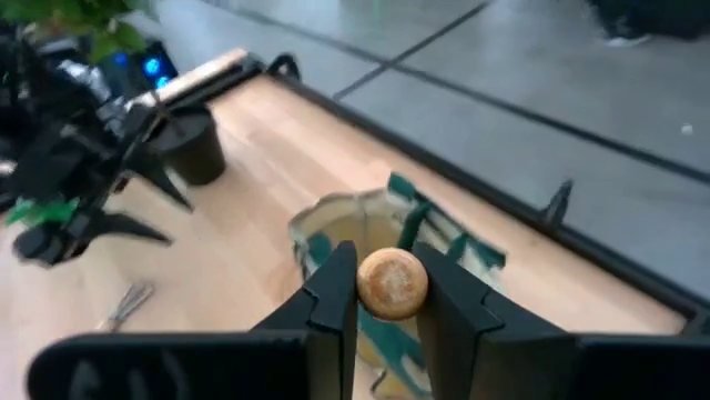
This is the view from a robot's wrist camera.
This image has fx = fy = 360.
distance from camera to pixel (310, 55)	2695 mm
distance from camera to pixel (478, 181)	482 mm
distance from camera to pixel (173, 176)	619 mm
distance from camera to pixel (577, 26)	2346 mm
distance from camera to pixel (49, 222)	344 mm
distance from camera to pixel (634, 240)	1294 mm
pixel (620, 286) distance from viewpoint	369 mm
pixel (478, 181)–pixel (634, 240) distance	1189 mm
